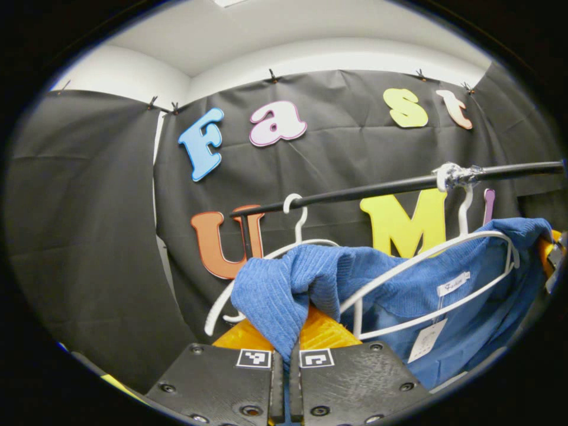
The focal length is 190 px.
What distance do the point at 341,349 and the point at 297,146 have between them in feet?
2.116

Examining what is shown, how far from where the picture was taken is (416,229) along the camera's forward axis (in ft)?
1.696

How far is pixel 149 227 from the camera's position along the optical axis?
2.005 feet

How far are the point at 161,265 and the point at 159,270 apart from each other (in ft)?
0.090

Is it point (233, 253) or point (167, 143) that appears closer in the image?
point (233, 253)

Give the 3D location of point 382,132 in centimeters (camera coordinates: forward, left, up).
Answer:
(55.5, -35.0, 32.9)

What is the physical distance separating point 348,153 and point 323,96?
31.8 centimetres

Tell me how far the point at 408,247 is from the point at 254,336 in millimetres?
619

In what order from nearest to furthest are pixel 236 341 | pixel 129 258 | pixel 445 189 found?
1. pixel 236 341
2. pixel 445 189
3. pixel 129 258

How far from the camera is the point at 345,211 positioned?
0.574 meters

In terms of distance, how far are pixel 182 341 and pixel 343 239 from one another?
80.3 cm

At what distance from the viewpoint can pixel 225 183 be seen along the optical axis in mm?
659

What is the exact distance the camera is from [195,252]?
673mm

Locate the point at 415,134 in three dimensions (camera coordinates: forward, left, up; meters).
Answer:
(0.525, -0.488, 0.338)

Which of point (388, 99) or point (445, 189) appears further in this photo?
point (388, 99)

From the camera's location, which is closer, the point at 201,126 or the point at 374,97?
the point at 374,97

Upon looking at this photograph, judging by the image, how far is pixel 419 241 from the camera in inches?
20.46

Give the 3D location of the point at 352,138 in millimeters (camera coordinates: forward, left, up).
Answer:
(577, -234, 295)

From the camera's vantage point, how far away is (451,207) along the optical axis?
48.9 cm

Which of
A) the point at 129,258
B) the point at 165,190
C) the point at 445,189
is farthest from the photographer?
the point at 165,190

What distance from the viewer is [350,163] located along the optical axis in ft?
1.876

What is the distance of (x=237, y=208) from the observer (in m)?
0.644

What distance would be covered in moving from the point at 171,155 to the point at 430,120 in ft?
3.732
